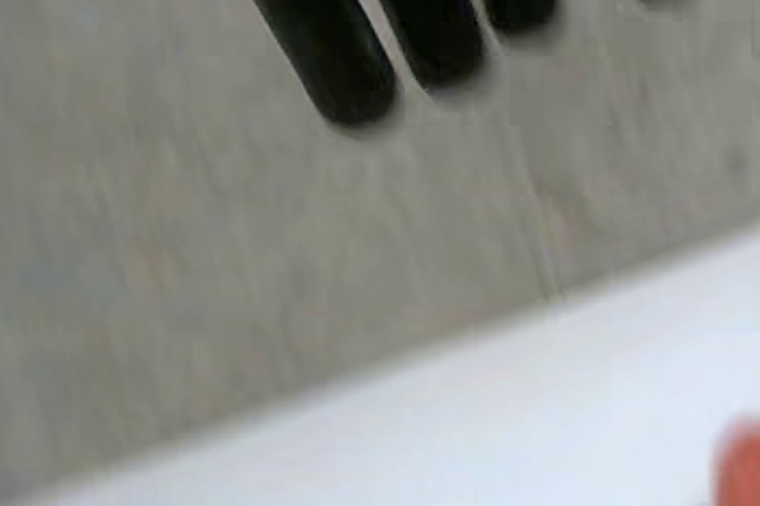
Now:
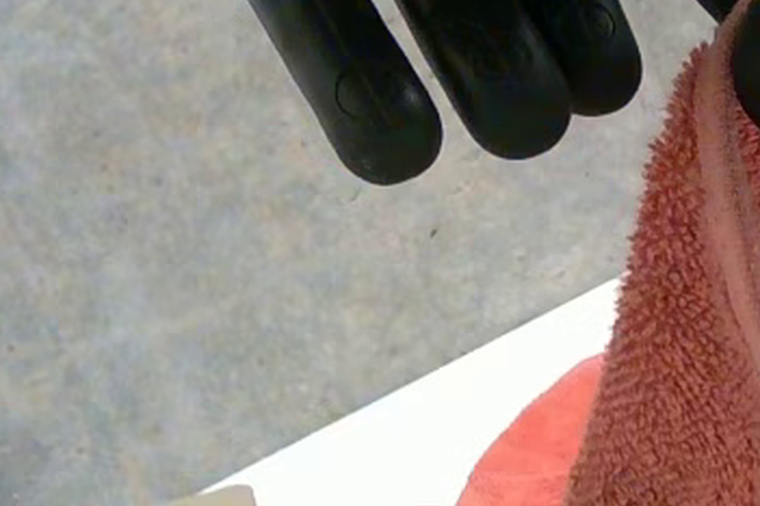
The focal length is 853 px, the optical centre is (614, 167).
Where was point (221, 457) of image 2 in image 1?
[55, 468]
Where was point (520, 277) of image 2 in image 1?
[371, 327]
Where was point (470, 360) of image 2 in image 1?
[311, 401]
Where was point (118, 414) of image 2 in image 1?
out of view
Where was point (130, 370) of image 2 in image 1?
out of view
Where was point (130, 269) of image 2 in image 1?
out of view
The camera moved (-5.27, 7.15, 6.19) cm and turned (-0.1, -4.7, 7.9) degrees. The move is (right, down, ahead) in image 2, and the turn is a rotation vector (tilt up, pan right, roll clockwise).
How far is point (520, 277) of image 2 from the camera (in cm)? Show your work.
In image 1: (371, 327)
Lens distortion: small
Without the rotation = (371, 327) rotated by (0.1, 4.7, -7.9) degrees = (468, 349)
Disparity in y = 349 - 277 = 72 px
Pixels from centre = 349 - 167 = 182 px
Depth = (focal length * move down - pixels from centre * move ahead) / disparity = (853 * 7.15 - 182 * 6.19) / 72 = (6098.95 - 1126.58) / 72 = 4972.37 / 72 = 69.1 cm
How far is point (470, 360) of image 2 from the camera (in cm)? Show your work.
In image 1: (311, 401)
Lens distortion: small
Without the rotation = (311, 401) rotated by (0.1, 4.7, -7.9) degrees = (421, 428)
Disparity in y = 428 - 360 = 68 px
Pixels from centre = 428 - 167 = 261 px
Depth = (focal length * move down - pixels from centre * move ahead) / disparity = (853 * 7.15 - 261 * 6.19) / 68 = (6098.95 - 1615.59) / 68 = 4483.36 / 68 = 65.9 cm
